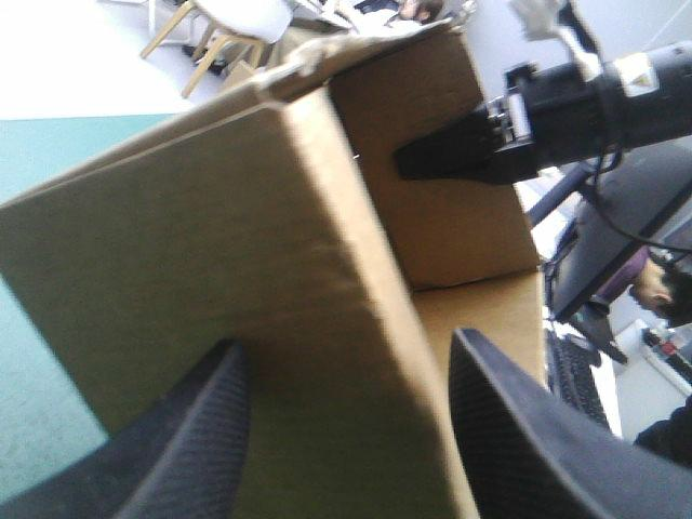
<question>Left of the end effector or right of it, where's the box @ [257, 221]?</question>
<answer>Left.</answer>
